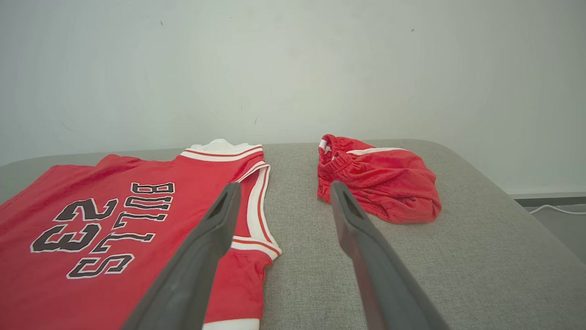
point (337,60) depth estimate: 21 inches.
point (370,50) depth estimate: 20 inches.
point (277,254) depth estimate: 9 inches.
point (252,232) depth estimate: 10 inches.
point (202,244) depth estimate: 3 inches.
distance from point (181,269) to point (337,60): 22 inches.
